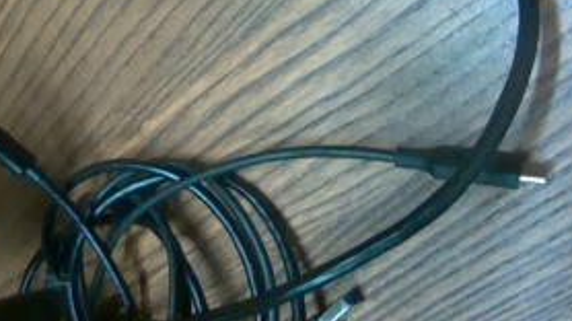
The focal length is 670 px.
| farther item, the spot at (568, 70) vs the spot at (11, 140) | The spot at (11, 140) |
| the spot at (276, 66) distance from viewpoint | 23.9 centimetres |
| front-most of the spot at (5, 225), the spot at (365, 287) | The spot at (365, 287) |
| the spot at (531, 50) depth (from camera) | 20.4 centimetres |
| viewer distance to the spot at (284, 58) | 23.7 centimetres |
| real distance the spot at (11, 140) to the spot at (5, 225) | 4.4 centimetres |
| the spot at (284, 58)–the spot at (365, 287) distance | 8.2 centimetres |
